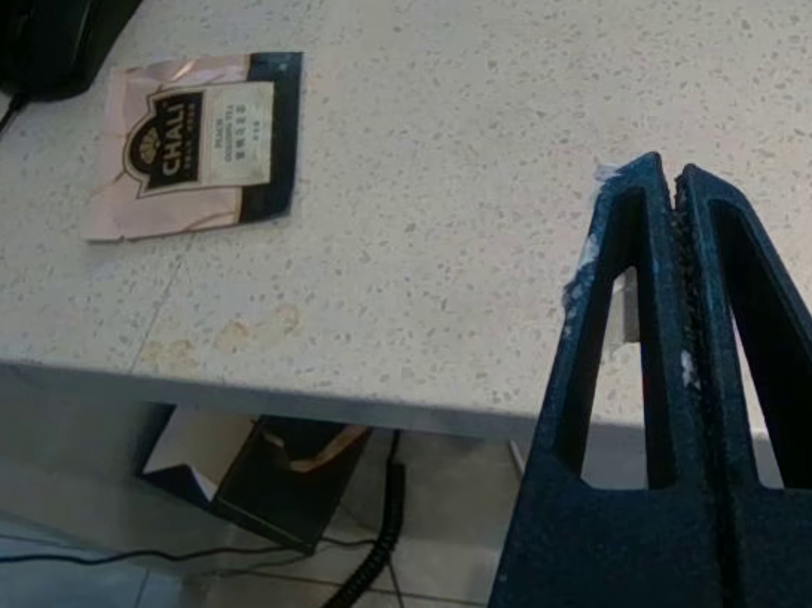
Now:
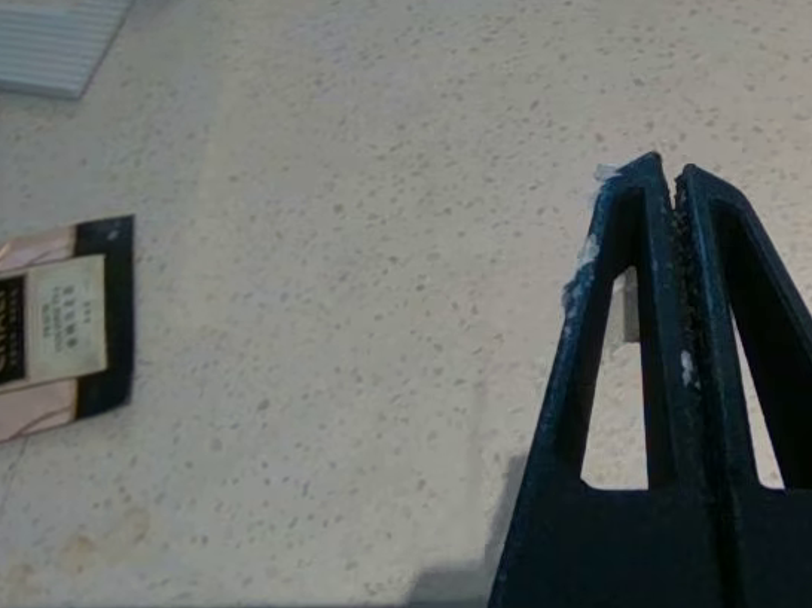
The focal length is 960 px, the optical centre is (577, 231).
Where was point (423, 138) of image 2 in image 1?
[577, 10]
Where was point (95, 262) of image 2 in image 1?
[266, 88]
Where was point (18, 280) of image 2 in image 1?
[196, 95]
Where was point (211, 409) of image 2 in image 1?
[363, 227]
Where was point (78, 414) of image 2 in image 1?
[241, 218]
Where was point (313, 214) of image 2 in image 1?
[468, 67]
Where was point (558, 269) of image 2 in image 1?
[696, 137]
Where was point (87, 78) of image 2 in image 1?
out of view
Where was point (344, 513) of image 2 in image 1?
[478, 329]
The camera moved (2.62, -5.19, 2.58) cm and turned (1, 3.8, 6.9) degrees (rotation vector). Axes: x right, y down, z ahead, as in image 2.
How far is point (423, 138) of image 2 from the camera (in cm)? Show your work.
In image 1: (577, 10)
Lens distortion: small
Without the rotation = (577, 10) rotated by (-1, -3.8, -6.9) degrees = (488, 32)
Shift in y = 32 - 138 = -106 px
Pixels from centre = 32 - 231 = -199 px
Depth = (focal length · move down - pixels from centre · move ahead) / shift = (960 · (-5.19) - (-199) · 2.58) / (-106) = (-4982.4 - (-513.42)) / (-106) = -4468.98 / (-106) = 42.2 cm
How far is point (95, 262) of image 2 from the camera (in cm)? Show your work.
In image 1: (266, 88)
Lens distortion: small
Without the rotation = (266, 88) rotated by (-1, -3.8, -6.9) degrees = (180, 145)
Shift in y = 145 - 262 = -117 px
Pixels from centre = 145 - 231 = -86 px
Depth = (focal length · move down - pixels from centre · move ahead) / shift = (960 · (-5.19) - (-86) · 2.58) / (-117) = (-4982.4 - (-221.88)) / (-117) = -4760.52 / (-117) = 40.7 cm
